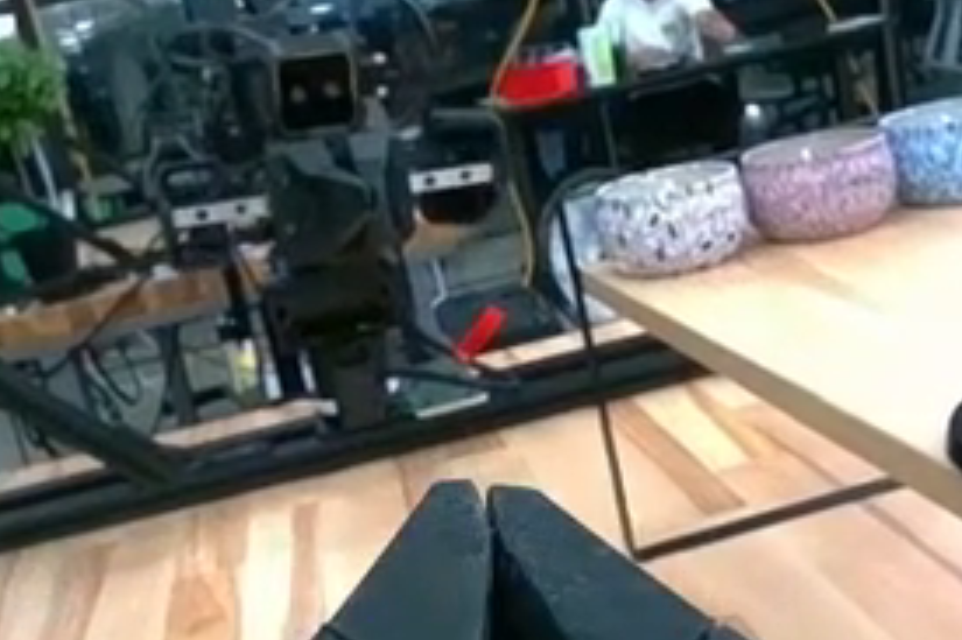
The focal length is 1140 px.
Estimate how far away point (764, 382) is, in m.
0.34
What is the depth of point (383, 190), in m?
0.57
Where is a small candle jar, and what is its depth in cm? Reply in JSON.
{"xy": [669, 211], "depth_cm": 47.5}
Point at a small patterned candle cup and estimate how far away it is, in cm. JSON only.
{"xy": [816, 176], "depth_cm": 46.7}
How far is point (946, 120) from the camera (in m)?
0.47
